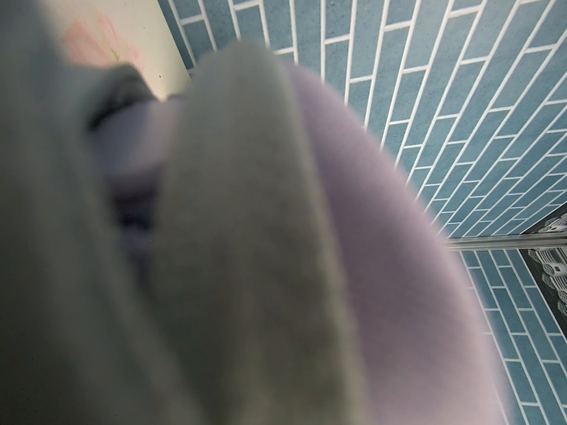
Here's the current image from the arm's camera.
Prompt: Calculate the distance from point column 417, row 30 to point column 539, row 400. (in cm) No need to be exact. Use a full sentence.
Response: Point column 417, row 30 and point column 539, row 400 are 85 cm apart.

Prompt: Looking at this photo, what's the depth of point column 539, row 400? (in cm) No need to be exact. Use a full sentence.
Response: Point column 539, row 400 is at a depth of 63 cm.

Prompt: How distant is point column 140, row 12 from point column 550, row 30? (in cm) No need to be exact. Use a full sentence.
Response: The distance from point column 550, row 30 to point column 140, row 12 is 53 cm.

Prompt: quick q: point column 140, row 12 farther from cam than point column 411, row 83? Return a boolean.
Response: false

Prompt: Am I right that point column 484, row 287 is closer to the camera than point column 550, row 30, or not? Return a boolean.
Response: false

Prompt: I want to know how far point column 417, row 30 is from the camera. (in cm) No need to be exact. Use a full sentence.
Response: Seen from the camera, point column 417, row 30 lies at a depth of 37 cm.

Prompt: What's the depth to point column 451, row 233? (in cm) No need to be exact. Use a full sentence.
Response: Point column 451, row 233 lies at roughly 83 cm from the camera.

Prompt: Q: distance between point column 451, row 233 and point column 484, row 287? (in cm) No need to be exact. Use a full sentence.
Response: As the crow flies, point column 451, row 233 to point column 484, row 287 is 17 cm.

